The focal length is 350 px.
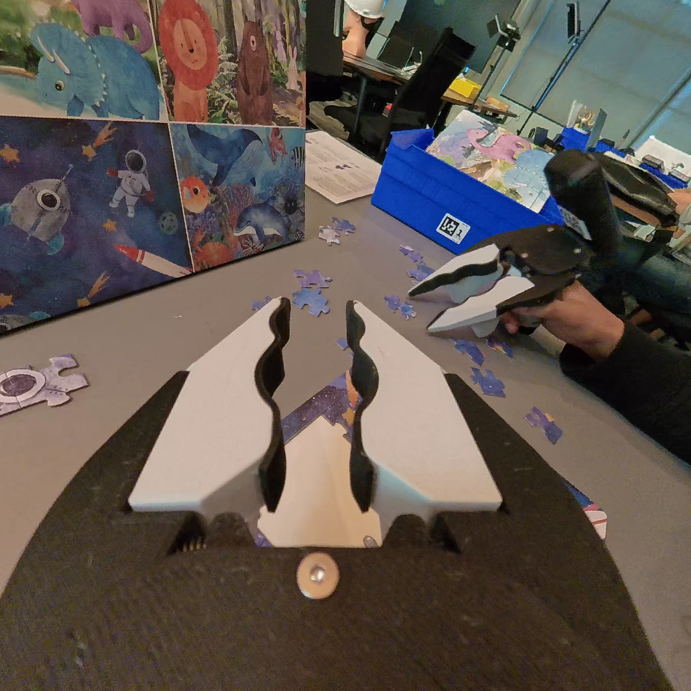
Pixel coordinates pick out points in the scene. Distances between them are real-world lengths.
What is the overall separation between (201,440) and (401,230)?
51.5 cm

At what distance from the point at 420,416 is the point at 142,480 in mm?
60

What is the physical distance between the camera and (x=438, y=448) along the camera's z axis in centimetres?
7.6

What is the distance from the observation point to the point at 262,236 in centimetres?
34.1

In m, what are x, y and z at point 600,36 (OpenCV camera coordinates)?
(3.179, -3.891, 4.520)

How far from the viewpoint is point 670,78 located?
445.3 centimetres

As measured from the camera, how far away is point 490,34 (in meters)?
2.952

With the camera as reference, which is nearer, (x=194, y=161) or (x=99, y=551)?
(x=99, y=551)

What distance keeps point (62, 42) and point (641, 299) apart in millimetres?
2127

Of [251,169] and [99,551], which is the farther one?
[251,169]

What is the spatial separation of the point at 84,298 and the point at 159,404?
0.197 meters

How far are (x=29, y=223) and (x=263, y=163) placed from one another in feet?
0.630

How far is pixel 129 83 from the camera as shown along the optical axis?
0.673 feet

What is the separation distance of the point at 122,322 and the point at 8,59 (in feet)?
0.477

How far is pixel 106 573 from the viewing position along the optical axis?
0.171 feet

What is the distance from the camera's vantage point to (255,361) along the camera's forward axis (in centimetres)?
9.6

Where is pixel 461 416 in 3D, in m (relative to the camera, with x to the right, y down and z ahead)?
(0.027, 0.016, 0.084)

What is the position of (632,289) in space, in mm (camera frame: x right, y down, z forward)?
(1279, -257, 1653)

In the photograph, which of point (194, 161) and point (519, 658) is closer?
point (519, 658)

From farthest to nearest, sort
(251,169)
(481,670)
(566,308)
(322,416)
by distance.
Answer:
(566,308) > (251,169) > (322,416) > (481,670)

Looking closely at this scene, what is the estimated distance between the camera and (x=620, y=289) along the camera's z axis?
1644 mm

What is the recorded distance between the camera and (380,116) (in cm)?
229.7

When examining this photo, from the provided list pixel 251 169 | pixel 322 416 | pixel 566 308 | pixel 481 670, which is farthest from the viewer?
pixel 566 308
